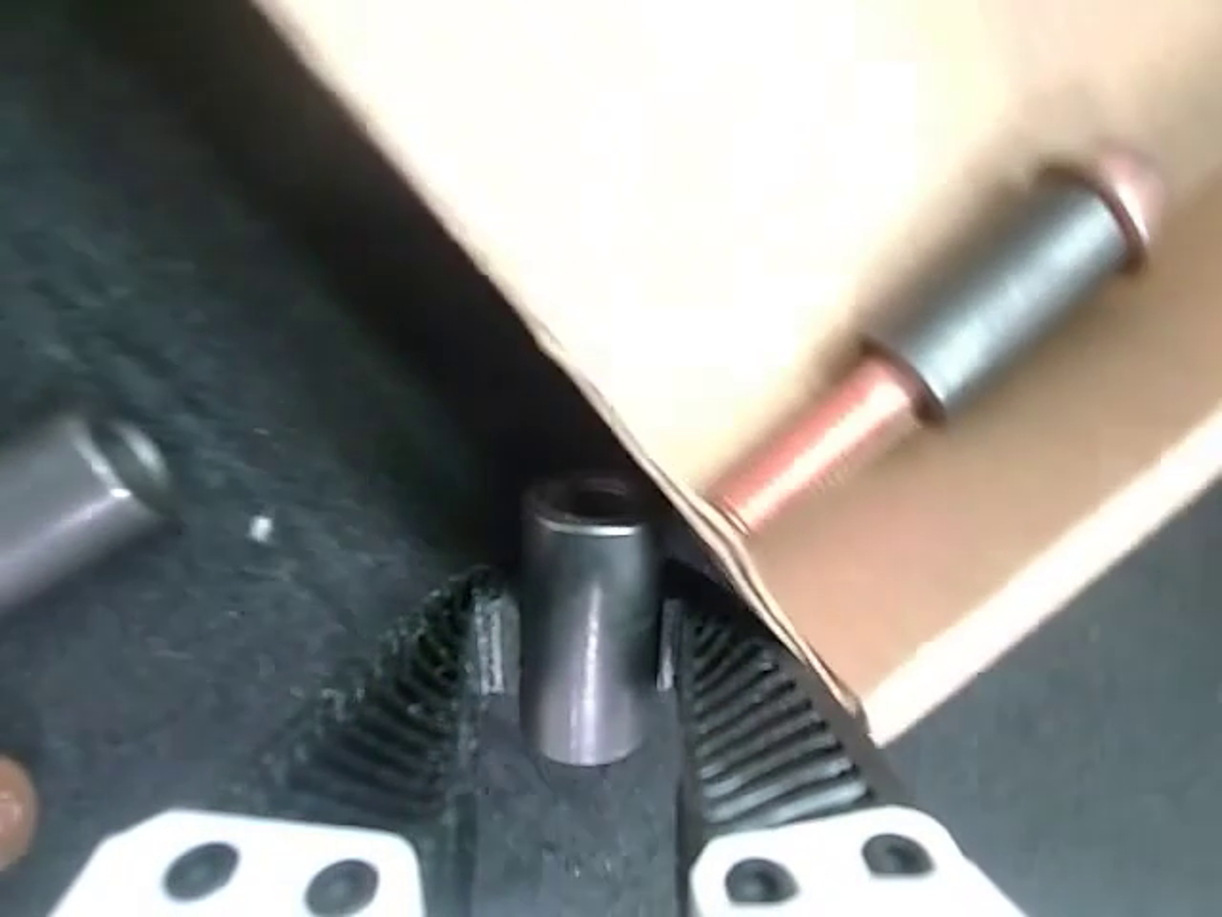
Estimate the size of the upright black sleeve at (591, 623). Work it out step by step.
True size ≈ 4.0 cm
Edge pixels: (591, 476), (591, 765)
Size in pixels = 765 - 476 = 289 px
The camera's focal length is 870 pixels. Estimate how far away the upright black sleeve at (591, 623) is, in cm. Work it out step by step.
Distance = focal length × true size / size in pixels = 870 × 4.0 / 289 = 12.0 cm
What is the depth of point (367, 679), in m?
0.10
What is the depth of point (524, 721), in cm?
12.5
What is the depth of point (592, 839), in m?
0.15
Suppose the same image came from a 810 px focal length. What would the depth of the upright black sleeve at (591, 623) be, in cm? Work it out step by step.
Distance = focal length × true size / size in pixels = 810 × 4.0 / 289 = 11.2 cm
